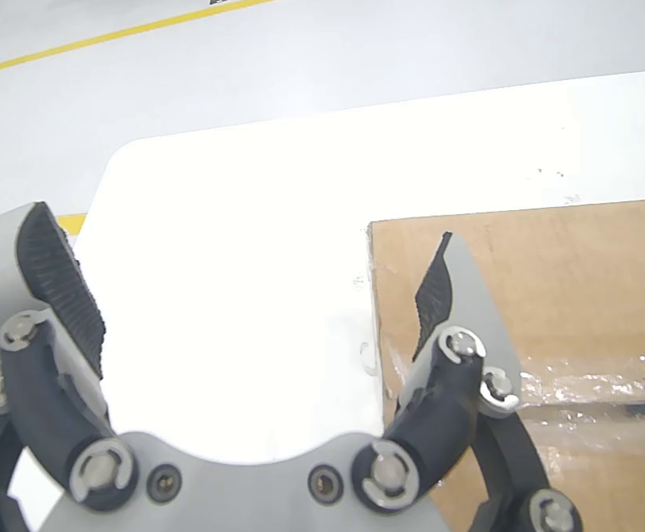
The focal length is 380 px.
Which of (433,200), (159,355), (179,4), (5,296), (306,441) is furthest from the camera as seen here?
(179,4)

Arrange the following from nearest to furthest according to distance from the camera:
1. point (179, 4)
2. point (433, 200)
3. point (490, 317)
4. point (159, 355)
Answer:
1. point (490, 317)
2. point (159, 355)
3. point (433, 200)
4. point (179, 4)

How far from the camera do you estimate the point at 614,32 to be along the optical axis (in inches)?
57.86

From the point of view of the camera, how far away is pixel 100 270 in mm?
477

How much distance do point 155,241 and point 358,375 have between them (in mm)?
308

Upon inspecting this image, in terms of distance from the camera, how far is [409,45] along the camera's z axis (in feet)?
5.127

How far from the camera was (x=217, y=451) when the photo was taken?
372 millimetres

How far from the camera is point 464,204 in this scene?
1.519 feet

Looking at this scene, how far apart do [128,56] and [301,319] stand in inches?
82.87

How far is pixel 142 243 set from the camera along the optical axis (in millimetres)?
490

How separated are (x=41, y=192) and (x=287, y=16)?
4.797 ft

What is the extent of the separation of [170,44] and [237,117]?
2.681 ft

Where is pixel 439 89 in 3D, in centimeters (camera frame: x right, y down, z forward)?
(43.4, -64.9, 141.9)

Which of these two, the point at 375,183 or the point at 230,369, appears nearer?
the point at 230,369

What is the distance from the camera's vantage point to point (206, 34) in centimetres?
180.5

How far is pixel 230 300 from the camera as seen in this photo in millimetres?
440

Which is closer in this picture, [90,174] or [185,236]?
[185,236]

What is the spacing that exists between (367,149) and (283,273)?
210mm

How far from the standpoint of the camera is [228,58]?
5.501ft

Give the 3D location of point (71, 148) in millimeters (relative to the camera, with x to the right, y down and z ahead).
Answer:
(-1130, -522, 1498)

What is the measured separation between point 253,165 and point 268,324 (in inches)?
9.41

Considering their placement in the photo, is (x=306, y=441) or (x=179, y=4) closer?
(x=306, y=441)

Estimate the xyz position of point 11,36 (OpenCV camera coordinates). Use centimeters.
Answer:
(-223.6, -165.0, 215.9)
